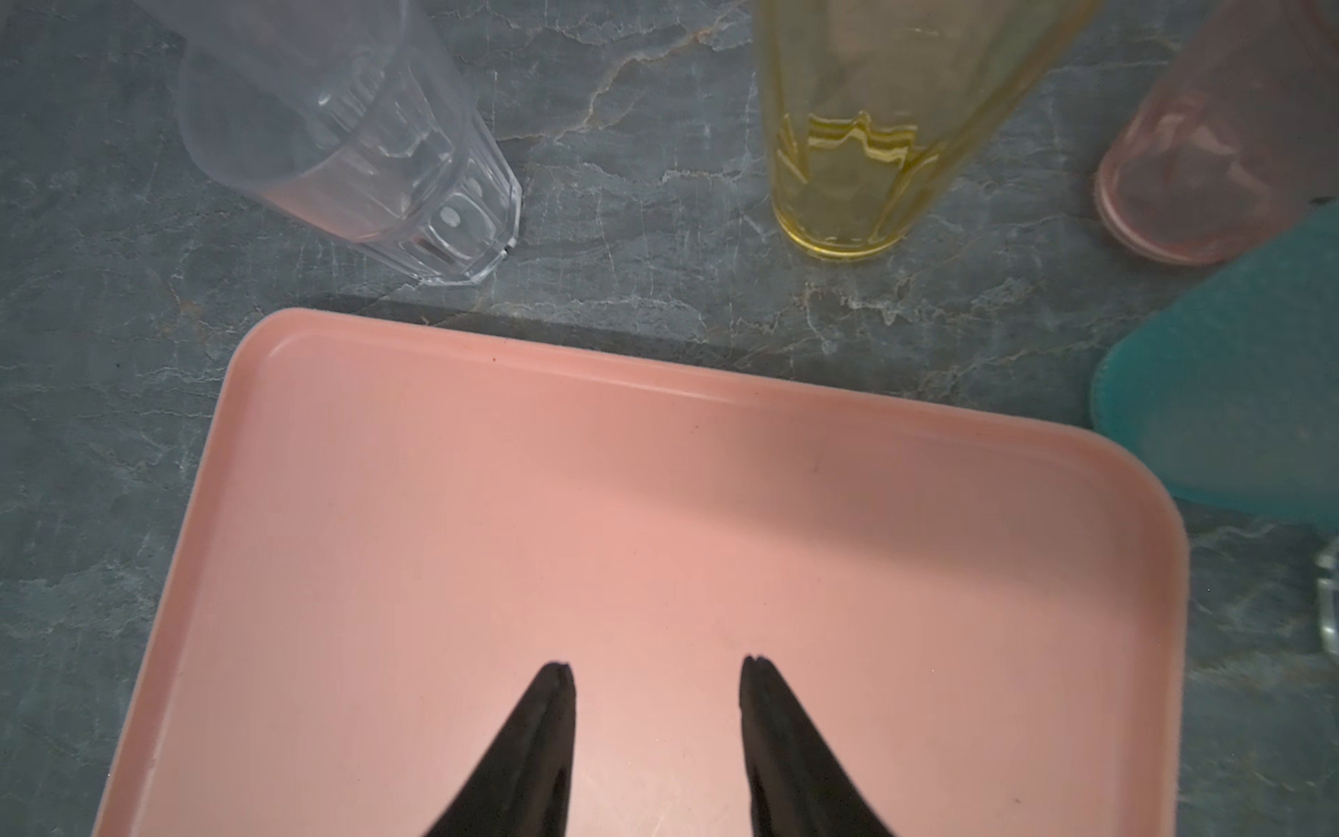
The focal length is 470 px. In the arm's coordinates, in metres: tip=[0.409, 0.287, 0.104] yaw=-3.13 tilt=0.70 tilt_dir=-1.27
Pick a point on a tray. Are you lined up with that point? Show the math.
Tray: pixel (467, 507)
Where the gripper would land if lowered vertically: (704, 603)
Gap right in the picture ≈ -0.102 m
Gap up in the picture ≈ 0.034 m
Picture right, in the arm's axes = (cos(yaw), sin(yaw)) = (cos(-3.13), sin(-3.13)) = (-1.000, -0.012)
Picture up, in the arm's axes = (-sin(yaw), cos(yaw)) = (0.012, -1.000)
Move = gap right × picture right + gap up × picture up = -0.102 × (-1.000, -0.012) + 0.034 × (0.012, -1.000) = (0.102, -0.033) m
Target = tip + move = (0.409, 0.287) + (0.102, -0.033) = (0.511, 0.254) m
Length of the move = √(0.102² + (-0.033)²) = 0.107 m
Lined up (within 0.02 m)? 0.107 ≥ 0.02, so no
